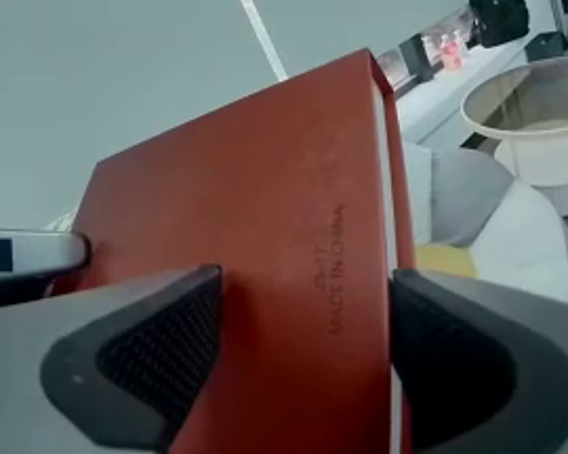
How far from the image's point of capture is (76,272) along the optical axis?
0.544 feet

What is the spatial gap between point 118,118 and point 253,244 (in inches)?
42.42

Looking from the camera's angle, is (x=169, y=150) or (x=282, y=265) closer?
(x=282, y=265)

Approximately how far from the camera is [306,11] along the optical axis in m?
1.063

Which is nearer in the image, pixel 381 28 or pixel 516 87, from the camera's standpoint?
pixel 516 87

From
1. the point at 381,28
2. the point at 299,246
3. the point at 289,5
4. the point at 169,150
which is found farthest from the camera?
the point at 381,28

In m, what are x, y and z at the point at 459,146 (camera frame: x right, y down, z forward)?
(0.874, -0.358, 1.411)

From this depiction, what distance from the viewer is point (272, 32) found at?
104.9cm

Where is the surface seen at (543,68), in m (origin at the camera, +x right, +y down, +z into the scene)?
(1.071, -0.565, 0.941)

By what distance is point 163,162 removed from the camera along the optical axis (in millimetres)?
143

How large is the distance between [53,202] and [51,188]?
52mm

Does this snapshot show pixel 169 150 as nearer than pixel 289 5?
Yes

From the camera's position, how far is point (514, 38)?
1.376 m

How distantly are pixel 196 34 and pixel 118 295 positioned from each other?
1141mm

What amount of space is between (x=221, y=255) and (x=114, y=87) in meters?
1.075

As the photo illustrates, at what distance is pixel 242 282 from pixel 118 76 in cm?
108.9

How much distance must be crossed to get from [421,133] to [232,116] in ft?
4.407

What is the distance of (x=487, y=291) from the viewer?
2.92 inches

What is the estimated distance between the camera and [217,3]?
0.934m

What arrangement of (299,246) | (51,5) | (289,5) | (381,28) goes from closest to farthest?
1. (299,246)
2. (51,5)
3. (289,5)
4. (381,28)

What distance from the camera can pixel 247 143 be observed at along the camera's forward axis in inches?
4.80

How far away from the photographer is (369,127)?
10.1 centimetres

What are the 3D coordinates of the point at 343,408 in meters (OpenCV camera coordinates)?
(0.016, 0.054, 0.092)
